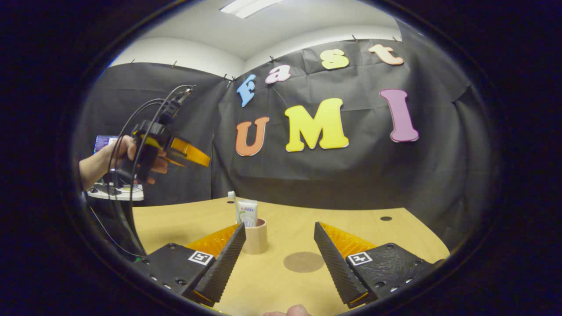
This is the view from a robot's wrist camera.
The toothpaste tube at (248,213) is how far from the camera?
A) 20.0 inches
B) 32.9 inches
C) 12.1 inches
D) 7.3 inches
C

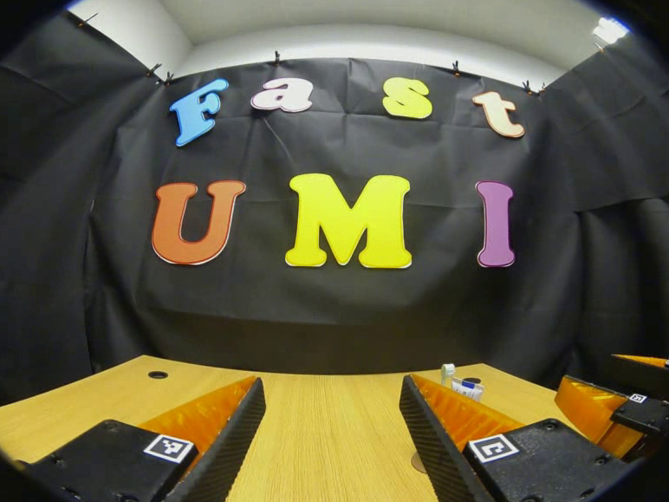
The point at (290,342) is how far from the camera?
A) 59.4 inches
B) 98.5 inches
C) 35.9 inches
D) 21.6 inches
D

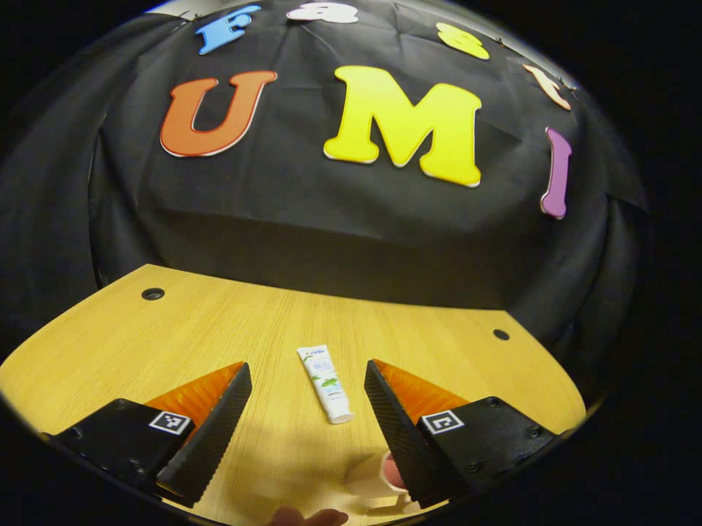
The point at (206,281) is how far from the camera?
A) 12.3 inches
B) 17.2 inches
B

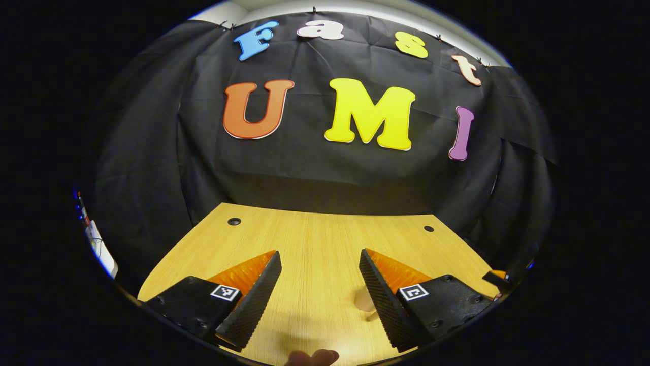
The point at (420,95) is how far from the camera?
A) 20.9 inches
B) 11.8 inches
A

